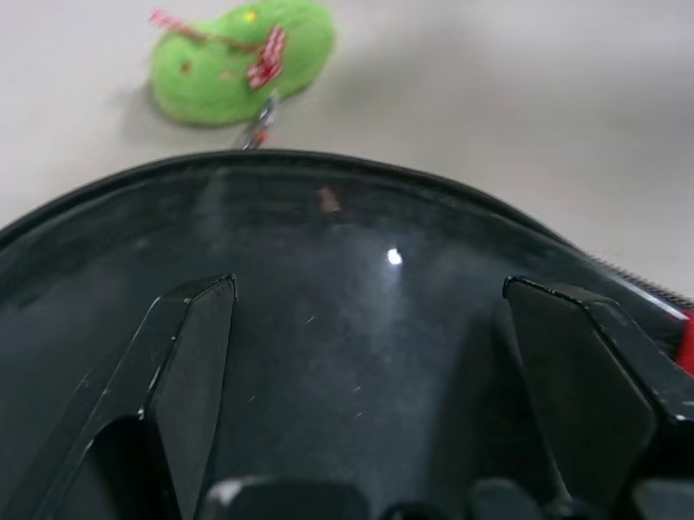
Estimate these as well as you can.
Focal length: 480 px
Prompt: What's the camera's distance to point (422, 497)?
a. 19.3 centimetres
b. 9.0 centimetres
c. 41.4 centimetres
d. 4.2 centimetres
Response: b. 9.0 centimetres

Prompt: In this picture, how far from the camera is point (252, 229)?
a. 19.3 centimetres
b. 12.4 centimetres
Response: b. 12.4 centimetres

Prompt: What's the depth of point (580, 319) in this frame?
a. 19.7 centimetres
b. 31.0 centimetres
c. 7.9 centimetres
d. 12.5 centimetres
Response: c. 7.9 centimetres

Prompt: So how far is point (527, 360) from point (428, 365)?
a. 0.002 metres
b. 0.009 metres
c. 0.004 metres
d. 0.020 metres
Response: d. 0.020 metres

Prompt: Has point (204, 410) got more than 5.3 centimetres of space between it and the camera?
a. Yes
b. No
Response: a. Yes

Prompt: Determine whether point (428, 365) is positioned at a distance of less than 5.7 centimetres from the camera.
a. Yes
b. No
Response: b. No

